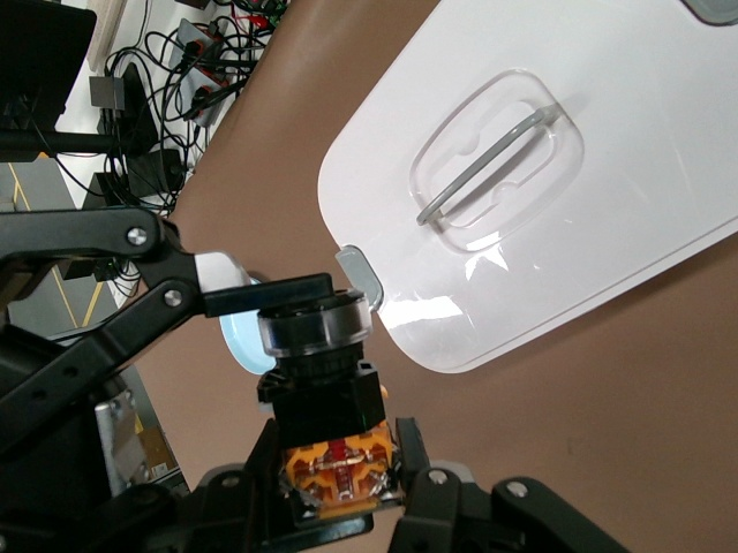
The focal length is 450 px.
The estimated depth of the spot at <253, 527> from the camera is 98 millimetres.
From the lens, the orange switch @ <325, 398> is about 127 millimetres away.
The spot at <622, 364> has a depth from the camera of 423 millimetres.
